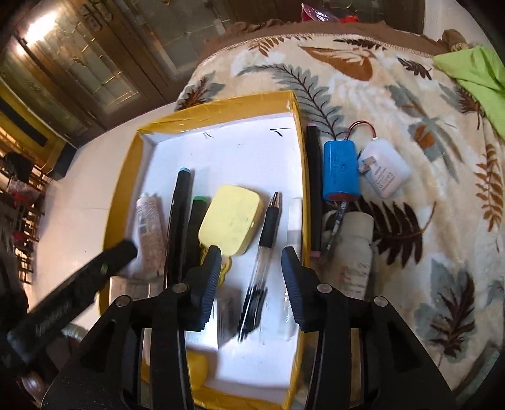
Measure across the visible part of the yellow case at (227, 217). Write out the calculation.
Actual span ≈ 5.0 cm
Edge pixels: (208, 209), (256, 231)
Apparent span = √((256 - 208)² + (231 - 209)²) = 53 px
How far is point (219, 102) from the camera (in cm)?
20.2
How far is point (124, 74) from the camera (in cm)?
87.1
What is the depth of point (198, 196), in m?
0.197
